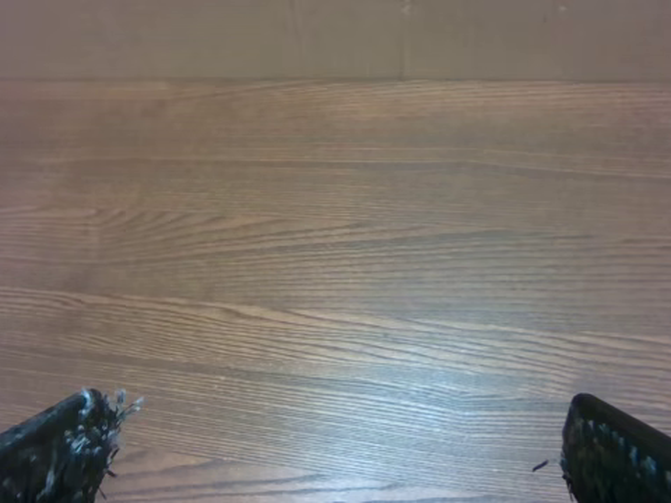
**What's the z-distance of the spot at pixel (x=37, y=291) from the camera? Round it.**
Estimated at 0.57 metres.

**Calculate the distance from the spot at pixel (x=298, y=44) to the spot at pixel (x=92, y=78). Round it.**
roughly 0.37 metres

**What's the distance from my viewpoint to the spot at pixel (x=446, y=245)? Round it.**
Roughly 0.53 metres.

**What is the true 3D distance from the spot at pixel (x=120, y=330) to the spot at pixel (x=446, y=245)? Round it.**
About 0.39 metres.

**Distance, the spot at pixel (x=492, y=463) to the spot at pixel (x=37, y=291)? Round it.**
The distance is about 0.56 metres.

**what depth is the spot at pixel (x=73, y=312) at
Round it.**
I'd estimate 0.55 metres.

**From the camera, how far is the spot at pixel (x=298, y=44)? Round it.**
Somewhere near 0.65 metres.

